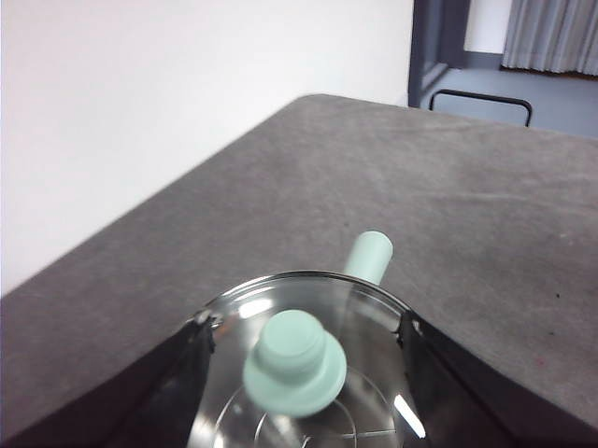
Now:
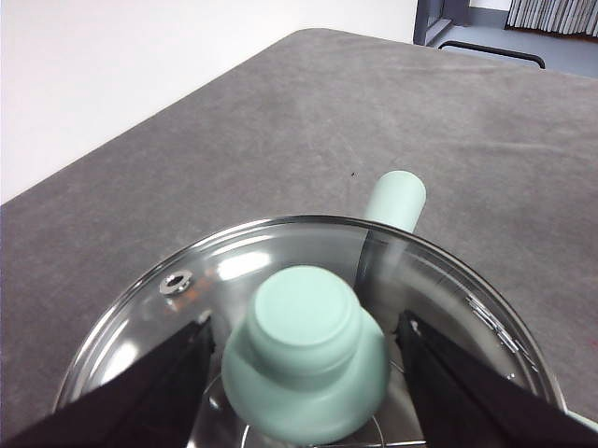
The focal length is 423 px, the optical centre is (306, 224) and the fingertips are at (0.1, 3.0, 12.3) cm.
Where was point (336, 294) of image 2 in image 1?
[311, 327]
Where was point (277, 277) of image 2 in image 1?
[277, 317]
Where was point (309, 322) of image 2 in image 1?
[294, 343]
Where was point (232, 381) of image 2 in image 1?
[250, 381]
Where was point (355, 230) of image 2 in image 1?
[335, 282]
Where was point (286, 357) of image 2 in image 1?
[280, 363]
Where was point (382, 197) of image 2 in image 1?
[356, 254]
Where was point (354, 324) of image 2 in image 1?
[319, 343]
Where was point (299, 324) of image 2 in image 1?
[288, 344]
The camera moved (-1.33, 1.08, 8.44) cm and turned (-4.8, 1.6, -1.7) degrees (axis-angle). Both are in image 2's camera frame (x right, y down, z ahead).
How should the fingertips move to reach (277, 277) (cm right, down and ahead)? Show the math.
In image 1: (277, 317)
Lens distortion: small, but there's too little parallax to triangulate reliably
Depth ≈ 11.8 cm
Right of the camera = (x − centre x) × depth / focal length = (277 − 306) × 11.8 / 423 = -0.8 cm
Down from the camera = (y − centre y) × depth / focal length = (277 − 224) × 11.8 / 423 = 1.5 cm
Offset = (right, down, depth) − fingertips = (-0.8, 1.5, 11.8) − (0.1, 3.0, 12.3) = (-0.9, -1.5, -0.5) cm
Between the fingers? maybe
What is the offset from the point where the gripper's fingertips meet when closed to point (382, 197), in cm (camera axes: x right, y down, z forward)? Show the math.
In image 1: (356, 254)
Lens distortion: small
With the camera's turn undone = (356, 254) rotated by (4.8, -1.6, 1.7) degrees = (344, 220)
Shift in x = 344 − 382 = -38 px
Pixels from centre = 344 − 306 = 38 px
Depth = (focal length × move right − pixels from centre × move ahead) / shift = (423 × (-1.33) − 38 × 8.44) / (-38) = (-562.59 − 320.72) / (-38) = -883.31 / (-38) = 23.2 cm
Right of the camera = (x − centre x) × depth / focal length = (382 − 306) × 23.2 / 423 = 4.2 cm
Down from the camera = (y − centre y) × depth / focal length = (197 − 224) × 23.2 / 423 = -1.5 cm
Offset = (right, down, depth) − fingertips = (4.2, -1.5, 23.2) − (0.1, 3.0, 12.3) = (4.1, -4.5, 10.9) cm
Between the fingers? no
